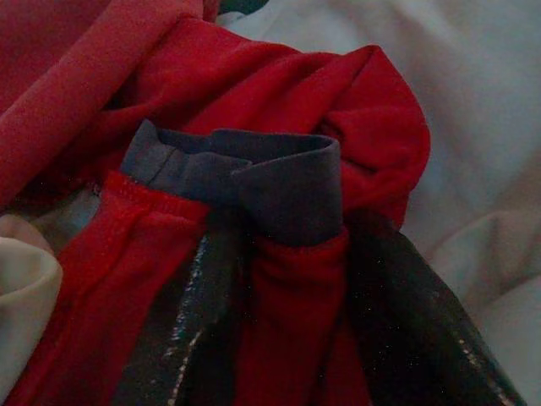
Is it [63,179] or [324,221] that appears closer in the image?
[324,221]

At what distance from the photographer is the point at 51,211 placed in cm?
12.0

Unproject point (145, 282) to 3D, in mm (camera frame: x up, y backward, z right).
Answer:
(-21, -91, -34)

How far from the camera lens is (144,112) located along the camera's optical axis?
0.111 m

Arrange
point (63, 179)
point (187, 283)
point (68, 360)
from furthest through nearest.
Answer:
point (63, 179) → point (68, 360) → point (187, 283)

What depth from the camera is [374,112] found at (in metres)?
0.091

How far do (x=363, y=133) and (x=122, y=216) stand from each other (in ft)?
0.236

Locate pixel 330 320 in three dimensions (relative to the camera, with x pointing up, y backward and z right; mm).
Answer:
(-26, -76, 13)

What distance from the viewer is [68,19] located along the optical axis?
4.82 inches

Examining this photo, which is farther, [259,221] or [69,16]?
[69,16]

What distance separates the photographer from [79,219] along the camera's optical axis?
0.118m

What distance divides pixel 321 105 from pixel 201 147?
0.122 ft

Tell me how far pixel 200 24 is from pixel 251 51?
0.098 feet

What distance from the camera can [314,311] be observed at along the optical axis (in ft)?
0.248

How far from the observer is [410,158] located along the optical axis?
8.8 centimetres

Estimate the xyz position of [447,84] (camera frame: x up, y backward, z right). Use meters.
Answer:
(0.036, -0.103, 0.054)

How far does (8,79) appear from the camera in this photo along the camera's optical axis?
12.0 cm

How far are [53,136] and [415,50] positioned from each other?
0.119 metres

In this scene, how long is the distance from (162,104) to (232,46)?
32 mm

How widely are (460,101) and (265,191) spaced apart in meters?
0.069

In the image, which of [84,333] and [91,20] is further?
[91,20]

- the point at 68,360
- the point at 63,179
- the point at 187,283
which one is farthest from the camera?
the point at 63,179

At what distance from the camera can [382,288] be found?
6.4 cm
